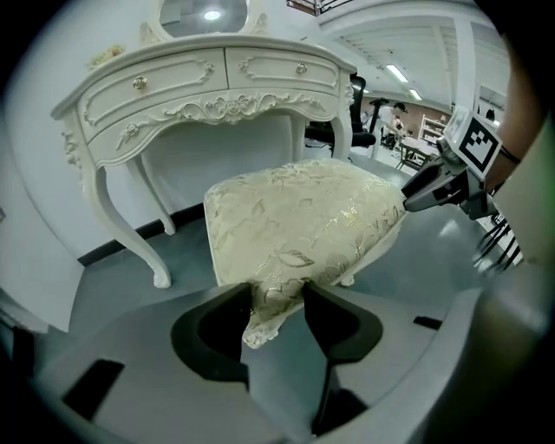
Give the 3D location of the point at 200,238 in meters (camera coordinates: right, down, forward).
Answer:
(-0.430, 0.103, 0.683)

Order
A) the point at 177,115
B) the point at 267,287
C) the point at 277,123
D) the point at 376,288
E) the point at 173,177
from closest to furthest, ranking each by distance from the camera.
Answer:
the point at 267,287
the point at 177,115
the point at 376,288
the point at 173,177
the point at 277,123

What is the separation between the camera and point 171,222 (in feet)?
2.198

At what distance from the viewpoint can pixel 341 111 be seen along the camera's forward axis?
39.5cm

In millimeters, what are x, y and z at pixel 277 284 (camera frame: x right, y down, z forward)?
(0, 50, 98)

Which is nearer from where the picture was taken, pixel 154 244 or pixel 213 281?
pixel 213 281

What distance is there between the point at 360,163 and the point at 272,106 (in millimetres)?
1674

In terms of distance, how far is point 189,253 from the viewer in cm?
61.0

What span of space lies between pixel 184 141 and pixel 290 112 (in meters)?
0.556

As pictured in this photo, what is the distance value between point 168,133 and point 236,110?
18.8cm

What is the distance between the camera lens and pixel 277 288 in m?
0.097

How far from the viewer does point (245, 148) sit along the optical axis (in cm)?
71.4

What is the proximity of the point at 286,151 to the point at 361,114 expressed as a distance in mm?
904

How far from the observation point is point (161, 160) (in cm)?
52.7

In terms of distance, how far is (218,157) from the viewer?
671mm

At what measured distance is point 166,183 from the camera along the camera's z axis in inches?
23.79

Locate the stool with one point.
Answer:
(303, 218)

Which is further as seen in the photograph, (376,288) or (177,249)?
(177,249)
